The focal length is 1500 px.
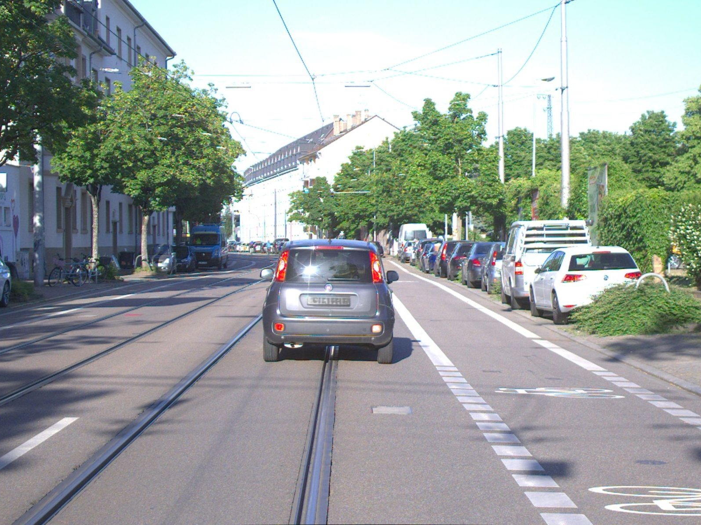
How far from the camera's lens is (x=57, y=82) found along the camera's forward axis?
38845mm

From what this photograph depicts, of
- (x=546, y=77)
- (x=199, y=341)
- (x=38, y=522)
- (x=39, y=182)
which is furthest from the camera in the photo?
(x=546, y=77)

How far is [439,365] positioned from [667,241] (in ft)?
66.3

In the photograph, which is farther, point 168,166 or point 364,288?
point 168,166

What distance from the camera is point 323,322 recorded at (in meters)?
17.4

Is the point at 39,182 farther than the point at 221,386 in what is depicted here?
Yes

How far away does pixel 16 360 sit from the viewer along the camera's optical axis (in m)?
19.1

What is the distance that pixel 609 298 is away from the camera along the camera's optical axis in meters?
25.9

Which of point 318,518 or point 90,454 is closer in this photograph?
point 318,518

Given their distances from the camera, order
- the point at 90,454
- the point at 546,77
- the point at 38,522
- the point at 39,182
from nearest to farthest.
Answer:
the point at 38,522
the point at 90,454
the point at 39,182
the point at 546,77

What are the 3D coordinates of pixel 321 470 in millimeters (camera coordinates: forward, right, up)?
(10091, -193, -1392)

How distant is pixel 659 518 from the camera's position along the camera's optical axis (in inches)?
332

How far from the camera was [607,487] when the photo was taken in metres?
9.60

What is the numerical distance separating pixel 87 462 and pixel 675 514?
159 inches

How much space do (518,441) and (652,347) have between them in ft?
35.3

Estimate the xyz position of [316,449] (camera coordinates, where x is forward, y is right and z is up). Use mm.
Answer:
(10911, -245, -1351)

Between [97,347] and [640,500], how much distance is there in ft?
42.6

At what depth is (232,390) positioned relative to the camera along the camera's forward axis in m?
15.0

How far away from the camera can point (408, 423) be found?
1244cm

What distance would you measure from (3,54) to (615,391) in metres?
20.1

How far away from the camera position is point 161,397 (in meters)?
14.4

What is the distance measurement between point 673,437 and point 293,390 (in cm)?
433

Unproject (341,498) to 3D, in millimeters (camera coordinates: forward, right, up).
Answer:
(8860, -55, -1388)
